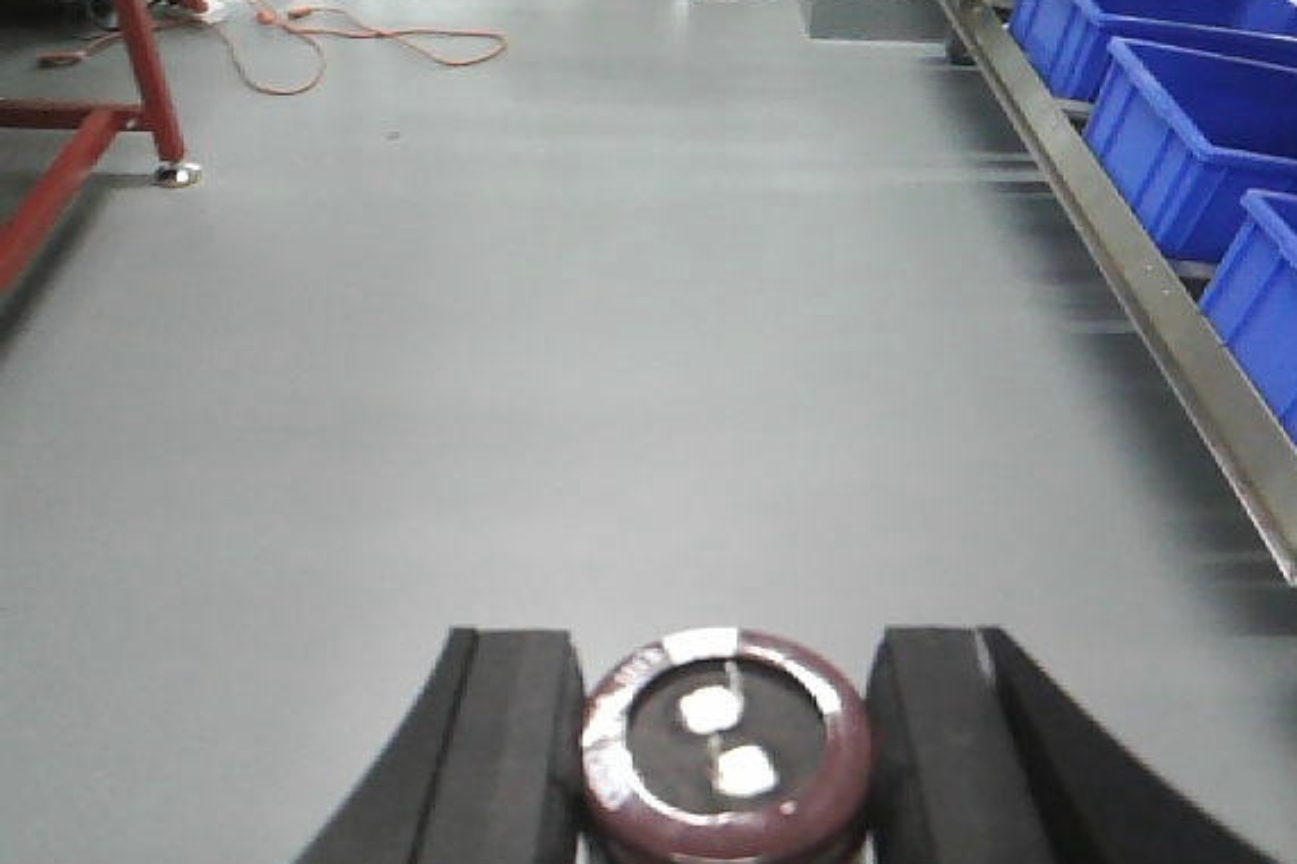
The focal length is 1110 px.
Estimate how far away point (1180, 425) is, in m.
1.77
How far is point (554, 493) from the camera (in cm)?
157.2
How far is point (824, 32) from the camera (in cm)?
271.3
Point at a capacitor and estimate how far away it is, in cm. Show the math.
Pixel: (728, 742)
Opposite edges: (588, 807), (865, 807)
Apparent size = 865 − 588 = 277 px
True size ≈ 2.7 cm
Depth = focal length × true size / apparent size = 1110 × 2.7 / 277 = 10.8 cm
